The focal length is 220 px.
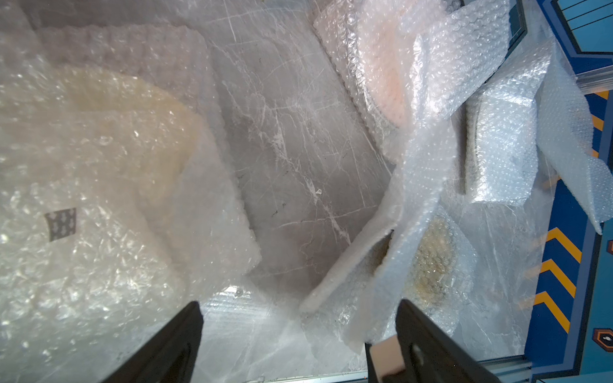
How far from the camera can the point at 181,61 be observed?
0.145m

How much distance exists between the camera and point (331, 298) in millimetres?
264

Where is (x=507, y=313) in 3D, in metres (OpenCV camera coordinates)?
(0.446, 0.254, 0.502)

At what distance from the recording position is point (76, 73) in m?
0.120

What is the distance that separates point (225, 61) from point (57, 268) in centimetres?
17.3

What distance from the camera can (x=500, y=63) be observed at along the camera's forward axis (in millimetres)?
287

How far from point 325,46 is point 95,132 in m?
0.204

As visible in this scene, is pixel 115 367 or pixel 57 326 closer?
pixel 57 326

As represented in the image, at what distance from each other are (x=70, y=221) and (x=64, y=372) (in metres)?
0.135

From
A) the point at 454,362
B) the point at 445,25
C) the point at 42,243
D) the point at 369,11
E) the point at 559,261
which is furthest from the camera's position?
the point at 559,261

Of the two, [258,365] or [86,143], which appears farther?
[258,365]

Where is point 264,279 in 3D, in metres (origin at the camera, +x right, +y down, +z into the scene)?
(-0.043, 0.083, 0.221)

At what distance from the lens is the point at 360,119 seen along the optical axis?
26.4cm

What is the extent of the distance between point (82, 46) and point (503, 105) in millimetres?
464

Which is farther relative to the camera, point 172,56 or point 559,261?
point 559,261

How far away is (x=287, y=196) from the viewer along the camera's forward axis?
0.226 metres

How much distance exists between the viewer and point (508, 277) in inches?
19.37

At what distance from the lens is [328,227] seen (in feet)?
0.832

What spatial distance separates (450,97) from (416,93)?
10.6cm

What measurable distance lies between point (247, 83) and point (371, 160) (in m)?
0.166

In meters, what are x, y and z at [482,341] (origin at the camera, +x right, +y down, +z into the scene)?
(0.355, 0.285, 0.456)

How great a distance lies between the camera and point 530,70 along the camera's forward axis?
293 millimetres

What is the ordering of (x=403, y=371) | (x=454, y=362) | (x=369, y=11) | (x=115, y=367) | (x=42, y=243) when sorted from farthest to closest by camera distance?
(x=369, y=11)
(x=115, y=367)
(x=403, y=371)
(x=42, y=243)
(x=454, y=362)
